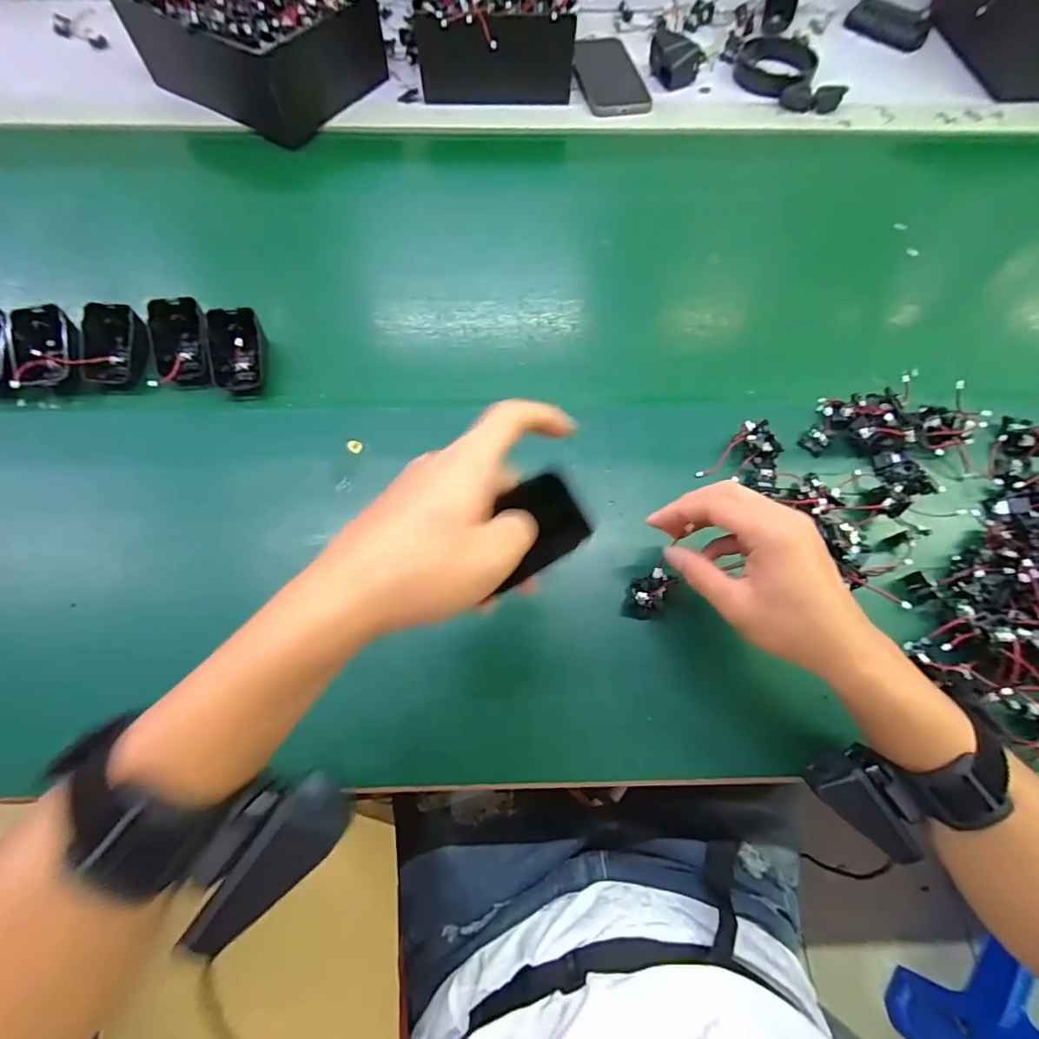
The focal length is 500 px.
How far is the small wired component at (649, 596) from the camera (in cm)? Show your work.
Edge pixels: (662, 566), (633, 619)
Real span parallel to the image plane ~ 4.4 cm
Apparent span = sqrt((662 - 633)**2 + (619 - 566)**2) = 60 px
Depth = focal length * real span / apparent span = 500 * 4.4 / 60 = 36.7 cm
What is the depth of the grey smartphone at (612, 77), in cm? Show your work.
Edge pixels: (588, 39), (626, 115)
Real span parallel to the image plane ~ 10.8 cm
Apparent span = sqrt((626 - 588)**2 + (115 - 39)**2) = 85 px
Depth = focal length * real span / apparent span = 500 * 10.8 / 85 = 63.5 cm
